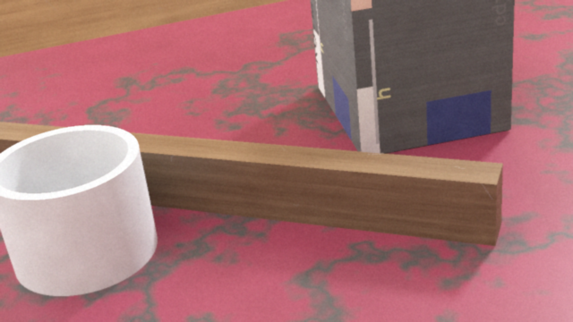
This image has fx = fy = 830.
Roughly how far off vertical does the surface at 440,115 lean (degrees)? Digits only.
0
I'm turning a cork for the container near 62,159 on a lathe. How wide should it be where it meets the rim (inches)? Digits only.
1.6
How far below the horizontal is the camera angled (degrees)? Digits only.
28
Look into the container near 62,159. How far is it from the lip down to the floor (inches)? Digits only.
1.1
